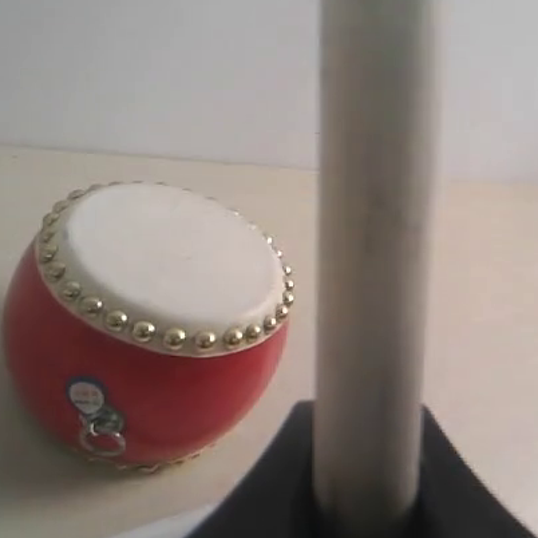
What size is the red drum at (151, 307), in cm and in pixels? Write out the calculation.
True size: about 15.7 cm
Endpoints: (76, 448), (210, 198)
Size in pixels = sqrt((210 - 76)^2 + (448 - 198)^2) = 284 px
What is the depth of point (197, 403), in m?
0.331
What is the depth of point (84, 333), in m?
0.303
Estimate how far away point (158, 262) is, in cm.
33.5
